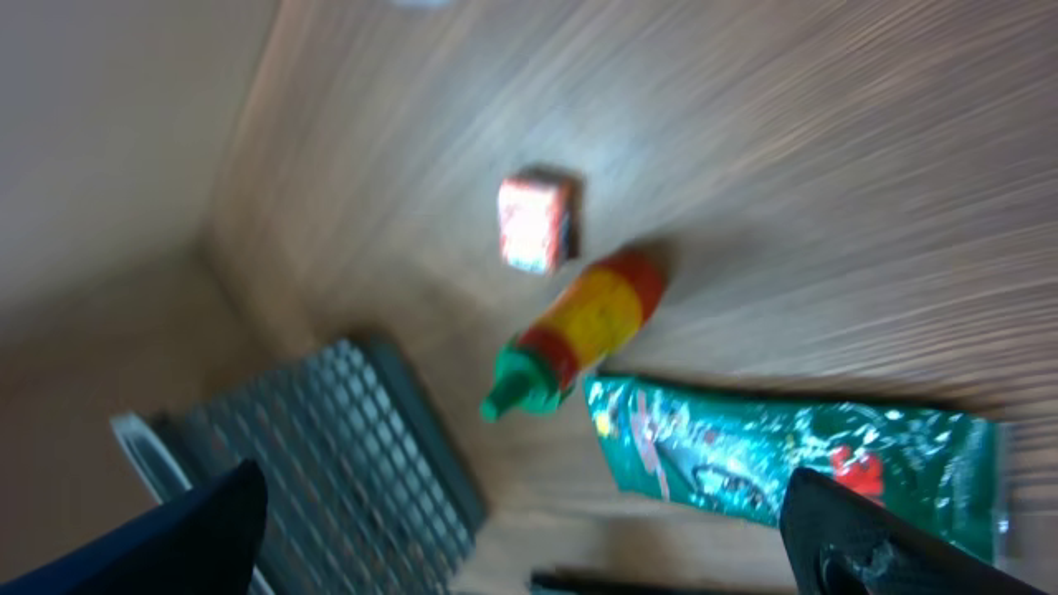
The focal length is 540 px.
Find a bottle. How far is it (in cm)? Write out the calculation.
Position in the image: (600, 311)
Edges: (544, 314), (591, 364)
Size in the image = √((591 − 544)² + (364 − 314)²) = 69 px
Physical size ≈ 4.4 cm
Depth = focal length × physical size ÷ size in the image = 540 × 4.4 ÷ 69 = 34.4 cm
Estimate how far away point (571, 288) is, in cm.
37.3
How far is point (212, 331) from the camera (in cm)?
98.2
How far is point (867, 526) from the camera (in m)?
0.072
